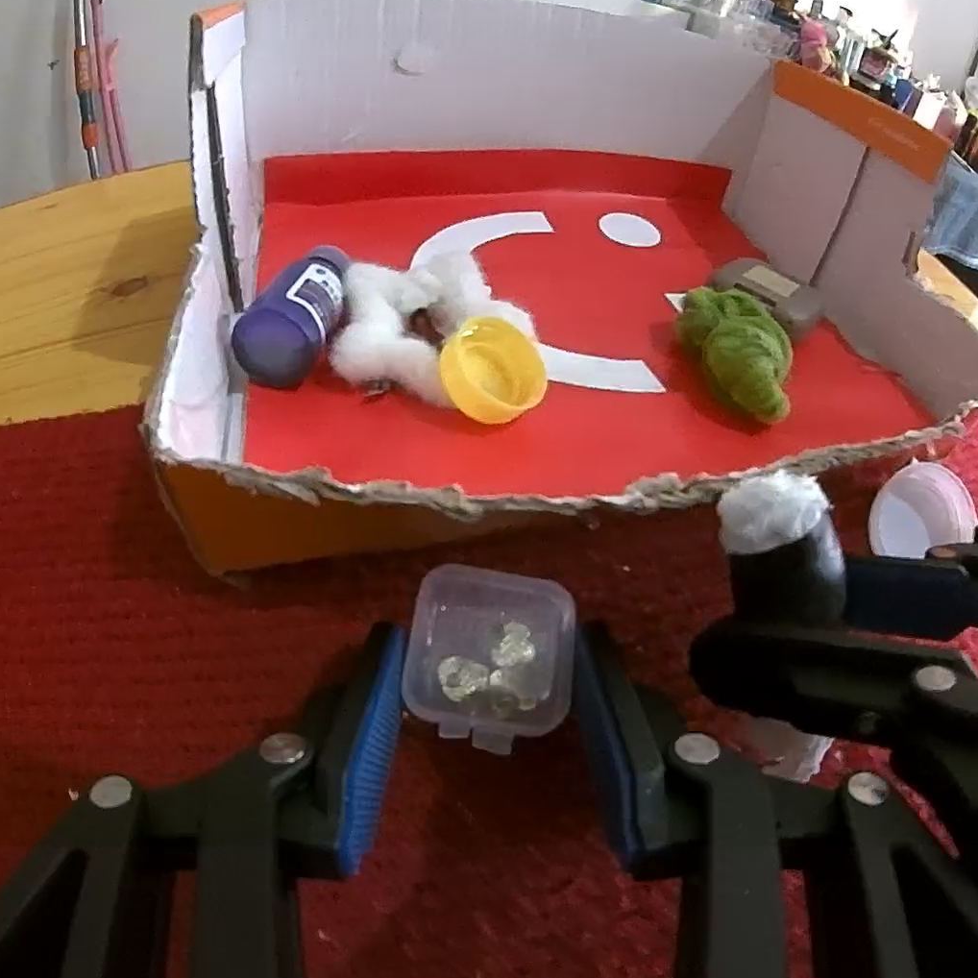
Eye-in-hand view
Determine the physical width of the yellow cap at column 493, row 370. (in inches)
1.3

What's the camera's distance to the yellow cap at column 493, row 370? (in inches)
6.5

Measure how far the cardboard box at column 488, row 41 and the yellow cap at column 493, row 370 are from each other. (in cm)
18.1

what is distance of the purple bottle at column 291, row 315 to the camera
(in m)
0.155

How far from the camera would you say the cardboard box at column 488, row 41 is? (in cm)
21.6

